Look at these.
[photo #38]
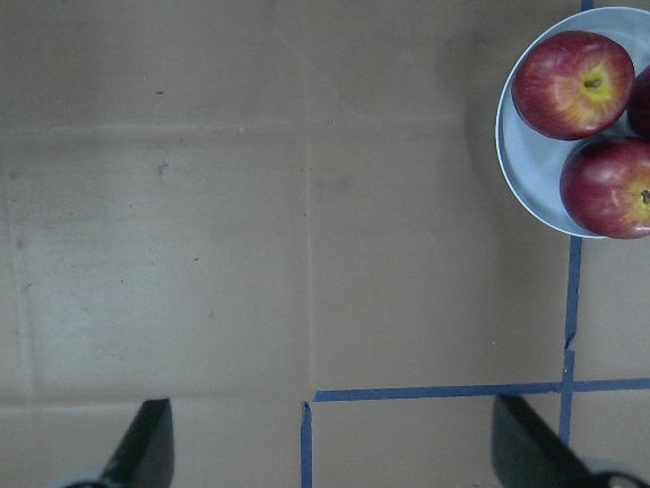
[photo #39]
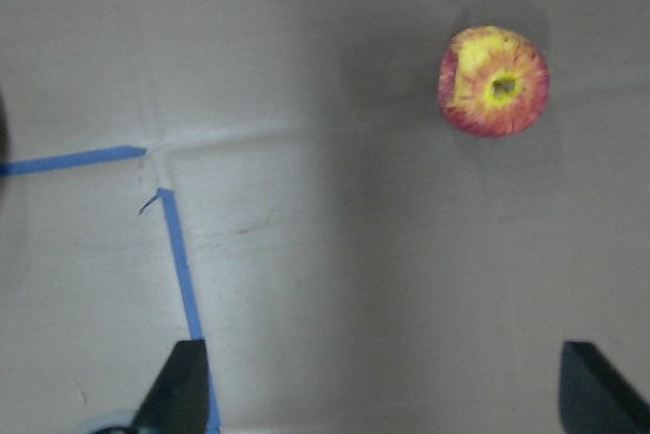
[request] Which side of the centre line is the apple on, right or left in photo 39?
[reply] right
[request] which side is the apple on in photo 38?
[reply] right
